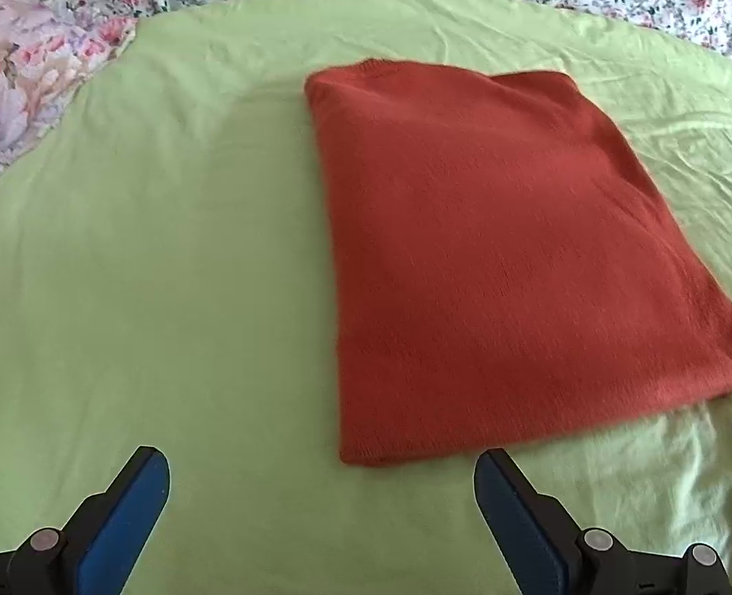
> How far does the surface at <265, 330> sit from the surface at <227, 272>?
51 mm
> From the viewpoint of this shot, is the surface at <265, 330> under 130 mm away?
no
> Where along the depth axis is the surface at <664, 318>, counting from the camera?
187 mm
> When you look at this picture and think about how far things are from the camera, which would you say is nearer, the surface at <571, 590> or the surface at <227, 272>?
the surface at <571, 590>
> please estimate depth for the surface at <438, 225>
204 mm
> What's the camera's distance to the surface at <145, 29>?
431 mm
> Say the depth of the surface at <362, 415>.
164 mm
